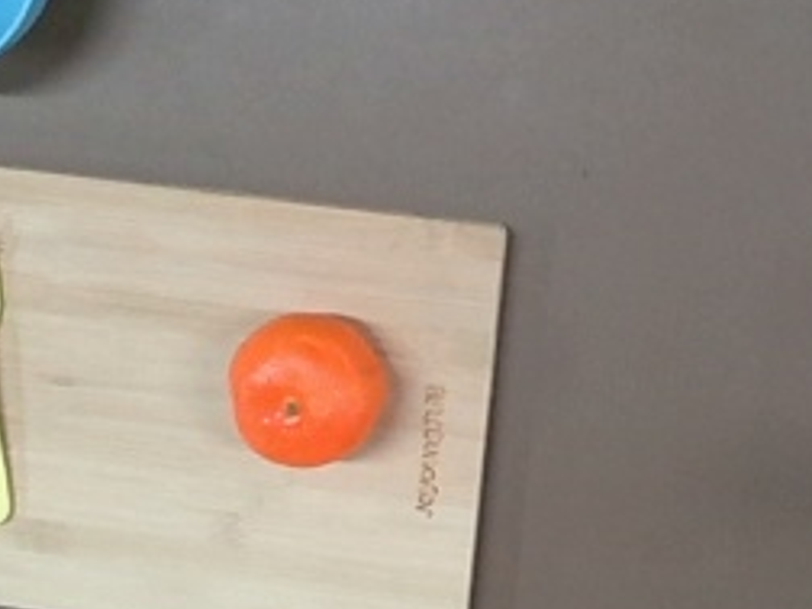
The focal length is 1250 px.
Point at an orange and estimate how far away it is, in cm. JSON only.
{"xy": [307, 375], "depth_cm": 58.3}
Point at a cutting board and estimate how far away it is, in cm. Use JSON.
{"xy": [149, 520], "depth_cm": 66.2}
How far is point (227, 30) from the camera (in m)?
0.628
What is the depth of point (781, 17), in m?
0.607
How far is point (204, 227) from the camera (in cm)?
63.2
